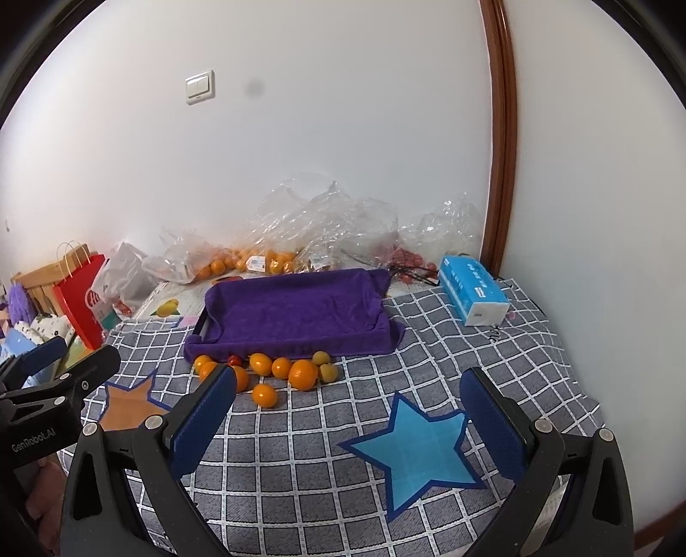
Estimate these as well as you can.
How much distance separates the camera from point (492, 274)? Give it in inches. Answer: It's about 28.4 inches away.
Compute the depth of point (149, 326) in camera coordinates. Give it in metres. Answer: I'd say 0.454 metres.
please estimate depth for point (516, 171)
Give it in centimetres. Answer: Roughly 54.4 centimetres from the viewpoint.
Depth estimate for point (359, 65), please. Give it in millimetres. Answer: 466 millimetres or so.
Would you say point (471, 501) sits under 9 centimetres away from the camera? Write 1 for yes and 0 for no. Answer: 0
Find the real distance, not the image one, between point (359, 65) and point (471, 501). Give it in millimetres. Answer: Just about 836 millimetres.
